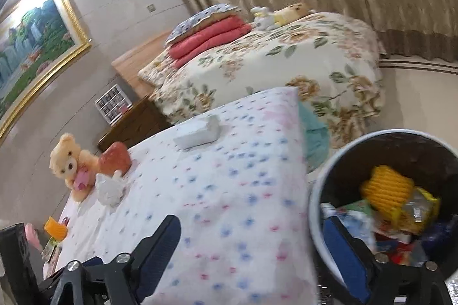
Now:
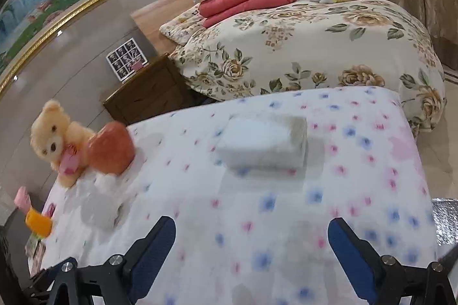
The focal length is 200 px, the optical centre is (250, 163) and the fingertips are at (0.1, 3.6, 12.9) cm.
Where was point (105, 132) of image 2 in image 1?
[111, 148]
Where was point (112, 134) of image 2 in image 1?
[116, 148]
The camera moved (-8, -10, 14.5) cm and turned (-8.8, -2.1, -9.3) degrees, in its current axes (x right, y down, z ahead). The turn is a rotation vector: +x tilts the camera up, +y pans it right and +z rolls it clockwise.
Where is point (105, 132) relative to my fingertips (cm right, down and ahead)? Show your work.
Same point in image 1: (111, 148)
Lens distortion: too large to triangulate
Depth: about 24.3 cm
Right of the camera: about -22.1 cm
Down from the camera: about -4.6 cm
From the fingertips = (right, down, depth) - fingertips = (-22.1, -4.6, 24.3) - (0.1, 3.6, 12.9) = (-22.2, -8.2, 11.4) cm
Would closing now pinch that exact spot? no
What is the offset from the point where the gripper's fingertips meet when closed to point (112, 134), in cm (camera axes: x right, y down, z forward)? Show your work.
Same point in image 1: (116, 148)
Lens distortion: too large to triangulate
Depth: about 24.8 cm
Right of the camera: about -21.0 cm
Down from the camera: about -4.4 cm
From the fingertips = (right, down, depth) - fingertips = (-21.0, -4.4, 24.8) - (0.1, 3.6, 12.9) = (-21.1, -8.0, 11.9) cm
Would closing now pinch that exact spot? no
